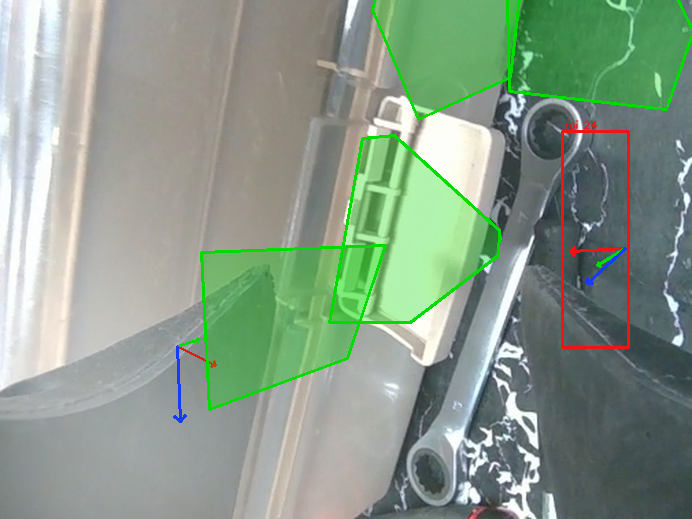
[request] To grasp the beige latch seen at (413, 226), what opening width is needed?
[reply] ~4.9 cm.
